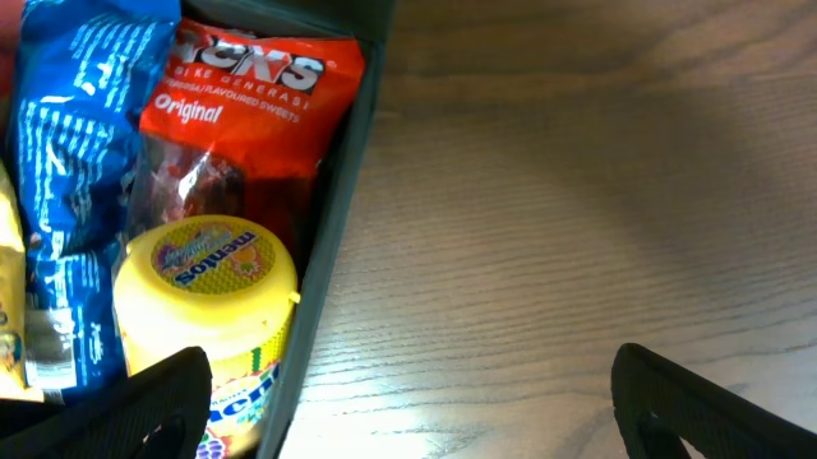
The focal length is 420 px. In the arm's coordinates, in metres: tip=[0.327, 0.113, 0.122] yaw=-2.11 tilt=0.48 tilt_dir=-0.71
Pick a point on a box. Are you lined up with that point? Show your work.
Box: pixel (367, 24)
Spot straight below the gripper: (384, 301)
Error right in the picture ≈ -0.011 m
Error up in the picture ≈ 0.151 m
Picture right, in the arm's axes = (cos(yaw), sin(yaw)) = (cos(-2.11), sin(-2.11)) = (-0.513, -0.858)
Picture up, in the arm's axes = (-sin(yaw), cos(yaw)) = (0.858, -0.513)
Move = error right × picture right + error up × picture up = -0.011 × (-0.513, -0.858) + 0.151 × (0.858, -0.513) = (0.135, -0.068) m
Goal = tip + move = (0.327, 0.113) + (0.135, -0.068) = (0.462, 0.045) m
Length of the move = √(0.135² + (-0.068)²) = 0.151 m
Lined up (within 0.02 m)? 0.151 ≥ 0.02, so no
